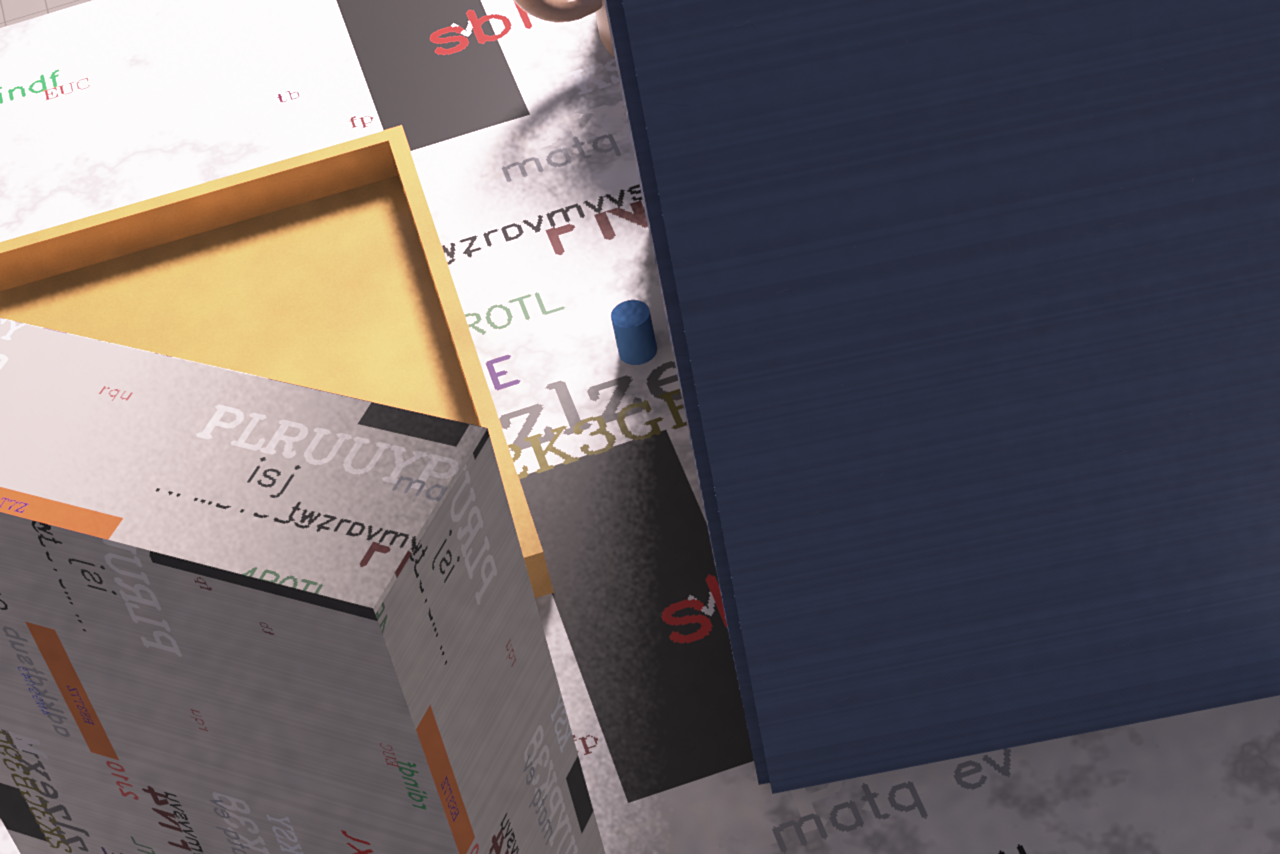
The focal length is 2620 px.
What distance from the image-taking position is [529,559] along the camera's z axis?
2.784 ft

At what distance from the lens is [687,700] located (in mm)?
825

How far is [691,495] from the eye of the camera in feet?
2.898

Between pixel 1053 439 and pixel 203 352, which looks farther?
pixel 203 352

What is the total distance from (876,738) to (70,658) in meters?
0.247

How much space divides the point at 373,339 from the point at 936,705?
0.921 ft

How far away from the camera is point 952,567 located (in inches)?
28.76

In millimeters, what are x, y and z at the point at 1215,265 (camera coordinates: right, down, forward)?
(145, -41, 659)

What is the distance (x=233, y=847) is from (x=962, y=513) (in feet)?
0.714

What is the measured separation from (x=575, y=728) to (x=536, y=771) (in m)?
0.129

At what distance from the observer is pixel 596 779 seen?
31.86 inches

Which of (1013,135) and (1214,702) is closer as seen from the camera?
(1013,135)

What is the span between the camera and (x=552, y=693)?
0.694 metres

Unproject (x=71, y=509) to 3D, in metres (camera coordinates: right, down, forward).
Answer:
(-0.135, 0.020, 0.625)

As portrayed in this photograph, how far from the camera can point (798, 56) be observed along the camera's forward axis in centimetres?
59.4

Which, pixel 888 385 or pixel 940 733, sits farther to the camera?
pixel 940 733

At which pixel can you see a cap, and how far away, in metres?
[634, 332], 0.917 metres

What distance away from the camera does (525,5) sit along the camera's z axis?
1017 mm
